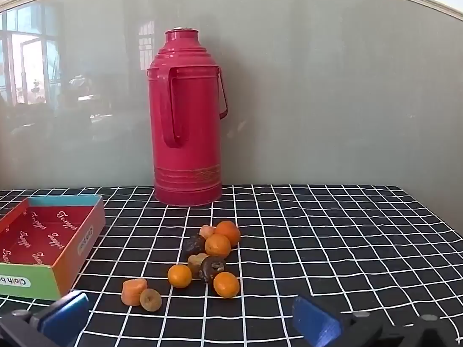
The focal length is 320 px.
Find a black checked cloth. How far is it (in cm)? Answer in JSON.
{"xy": [363, 247], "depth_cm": 46.3}
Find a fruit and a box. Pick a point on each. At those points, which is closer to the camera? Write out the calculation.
Fruit: pixel (226, 285), depth ≈ 37.1 cm
Box: pixel (33, 254), depth ≈ 47.2 cm
Comparison: 37.1 < 47.2
Closer: fruit
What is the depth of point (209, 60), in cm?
54.2
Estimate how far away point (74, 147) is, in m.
0.750
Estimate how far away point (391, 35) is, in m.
0.563
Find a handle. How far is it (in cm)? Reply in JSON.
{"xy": [170, 132], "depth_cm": 55.1}
